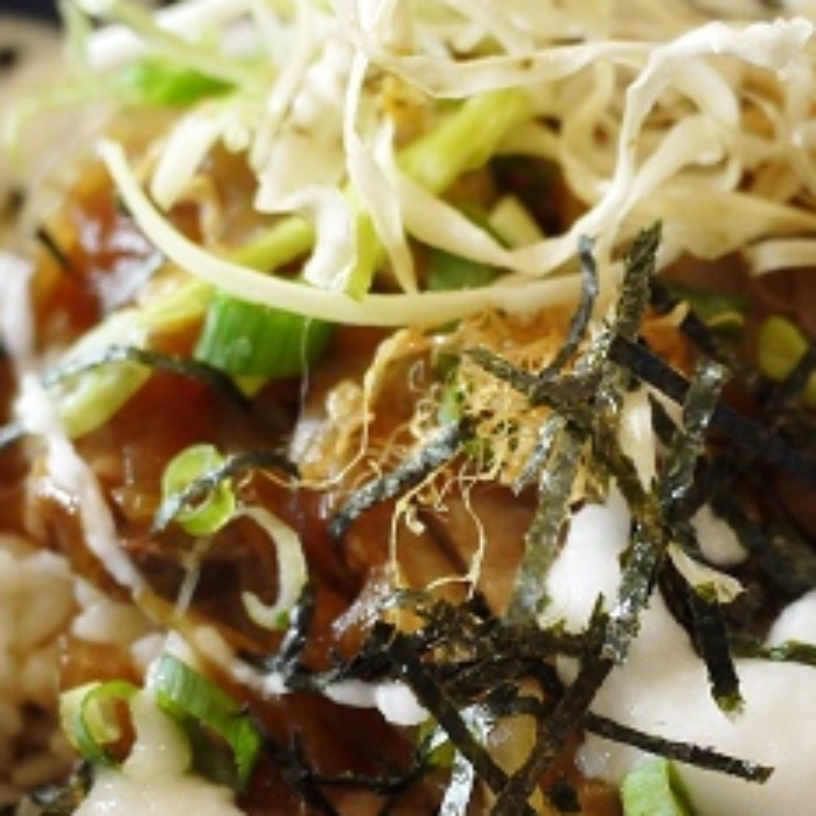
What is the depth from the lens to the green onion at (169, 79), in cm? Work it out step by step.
Edge pixels: (119, 81), (234, 86)
Physical size across the line of sight ≈ 2.0 cm
Size in the image = sqrt((234 - 119)^2 + (86 - 81)^2) = 115 px
Focal length ≈ 1810 px
Depth = focal length * physical size / size in the image = 1810 * 2.0 / 115 = 31.5 cm
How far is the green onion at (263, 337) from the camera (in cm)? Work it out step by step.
Edge pixels: (203, 323), (321, 355)
Physical size across the line of sight ≈ 1.9 cm
Size in the image = sqrt((321 - 203)^2 + (355 - 323)^2) = 122 px
Depth = focal length * physical size / size in the image = 1810 * 1.9 / 122 = 28.2 cm
